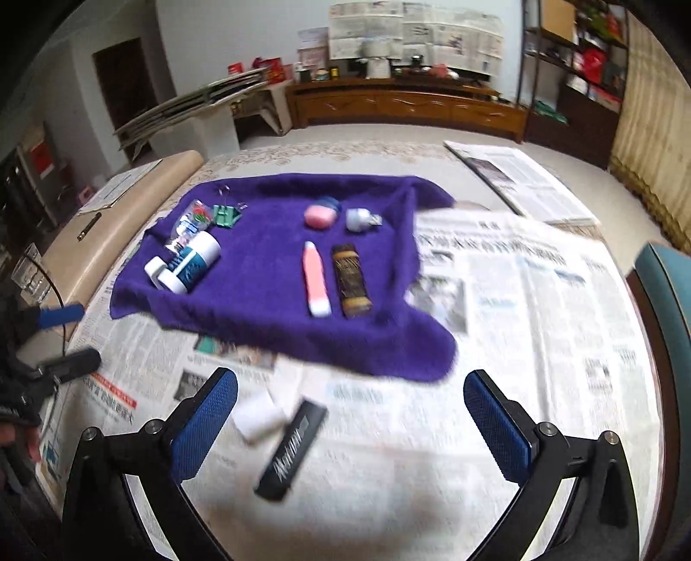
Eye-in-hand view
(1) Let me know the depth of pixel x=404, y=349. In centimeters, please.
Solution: Its depth is about 17.7 cm.
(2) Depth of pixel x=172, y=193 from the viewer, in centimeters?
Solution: 44.3 cm from the camera.
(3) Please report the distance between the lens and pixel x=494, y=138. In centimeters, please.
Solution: Around 153.9 cm.
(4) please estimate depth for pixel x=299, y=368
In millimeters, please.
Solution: That's 197 mm.
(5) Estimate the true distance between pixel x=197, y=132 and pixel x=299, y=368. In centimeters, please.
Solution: It's about 151.2 cm.
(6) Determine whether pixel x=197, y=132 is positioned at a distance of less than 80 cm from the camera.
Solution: no
